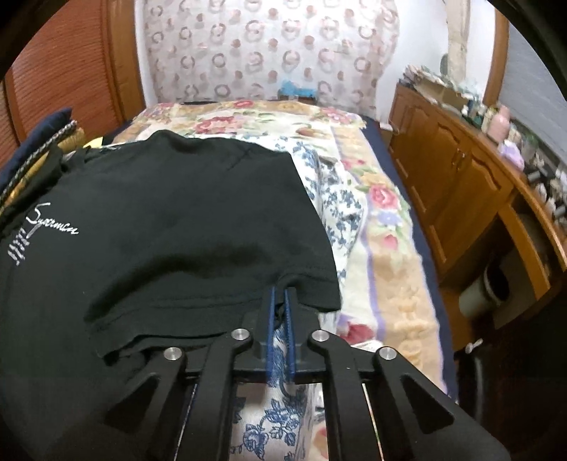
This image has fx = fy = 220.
foreground pick, the surface at 237,221 vs the surface at 417,176: surface at 237,221
the surface at 445,267 depth (cm): 87.3
lens-to-surface at 305,51 distance (cm): 131.3
Distance (the surface at 305,51, the surface at 210,353) (cm): 199.8
distance between the surface at 417,167 and the surface at 445,267 (cm): 71.5
estimated depth of the surface at 417,167 (cm): 120.9
